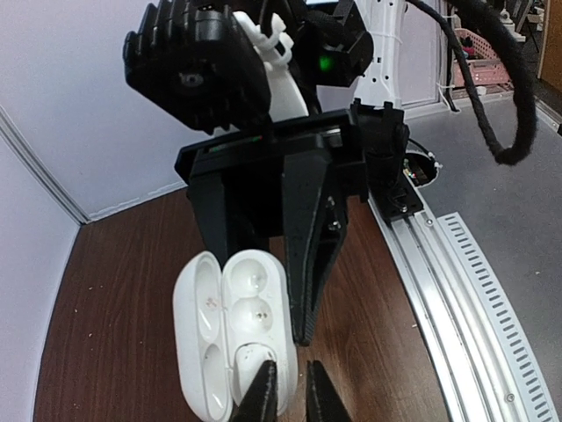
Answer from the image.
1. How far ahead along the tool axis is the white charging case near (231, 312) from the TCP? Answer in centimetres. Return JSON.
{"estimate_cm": 1.9}
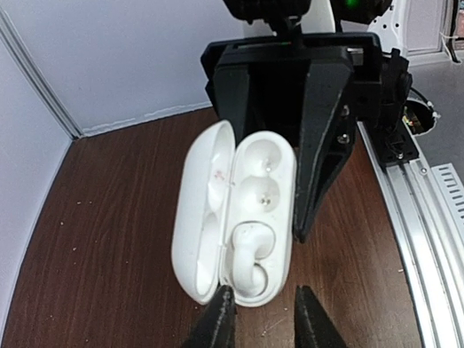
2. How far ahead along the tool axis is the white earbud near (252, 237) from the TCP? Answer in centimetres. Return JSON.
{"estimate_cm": 1.4}
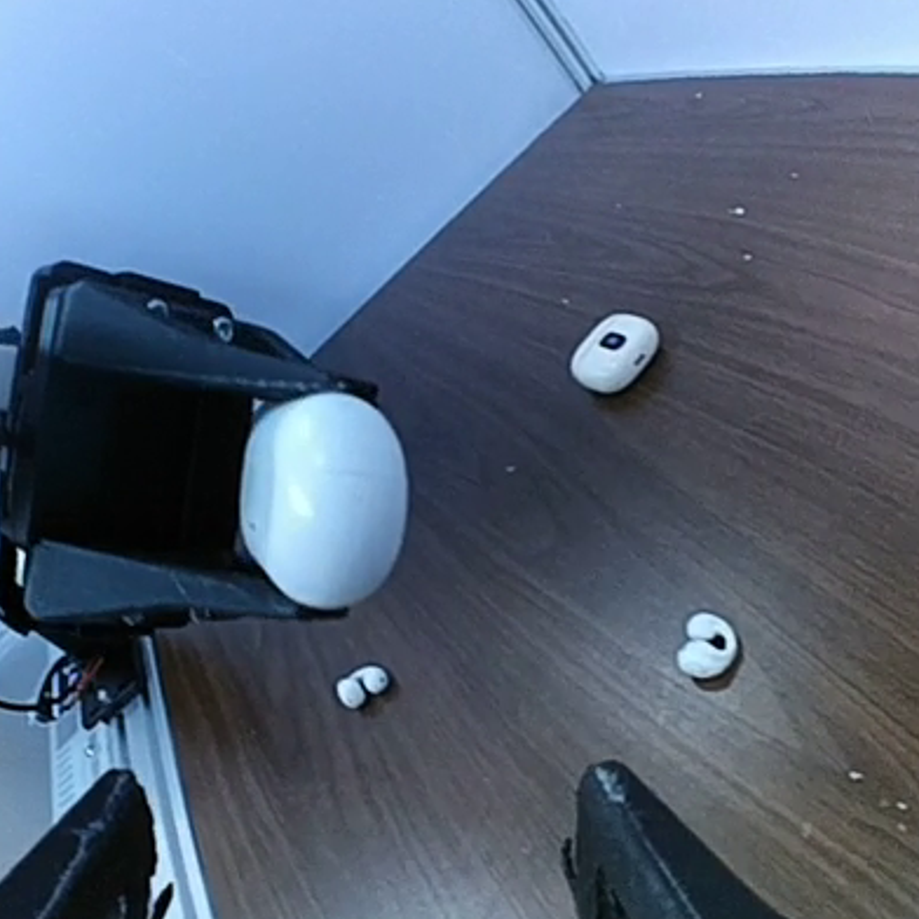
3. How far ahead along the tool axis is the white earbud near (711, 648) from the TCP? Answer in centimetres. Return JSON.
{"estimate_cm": 15.9}
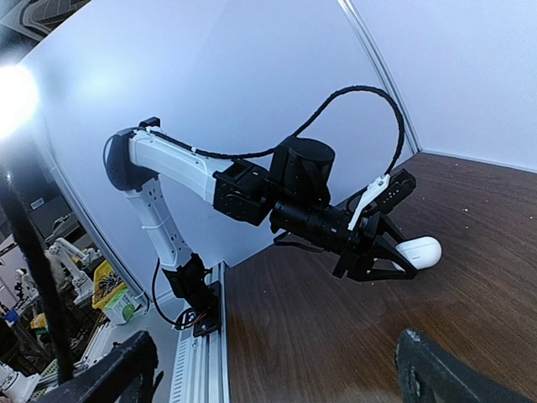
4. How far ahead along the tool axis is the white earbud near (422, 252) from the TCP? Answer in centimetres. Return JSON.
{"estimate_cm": 20.5}
